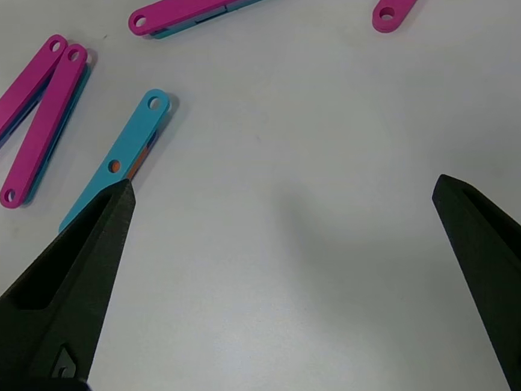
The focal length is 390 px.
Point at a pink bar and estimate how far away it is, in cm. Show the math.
Location: (71, 65)
Edge pixels: (7, 207), (79, 45)
Span in pixels = √((79 − 7)² + (207 − 45)²) = 177 px
True span ≈ 12.8 cm
Distance = focal length × true span / span in pixels = 390 × 12.8 / 177 = 28.2 cm
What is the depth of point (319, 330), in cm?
21.9
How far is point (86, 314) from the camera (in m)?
0.087
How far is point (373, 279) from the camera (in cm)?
21.8
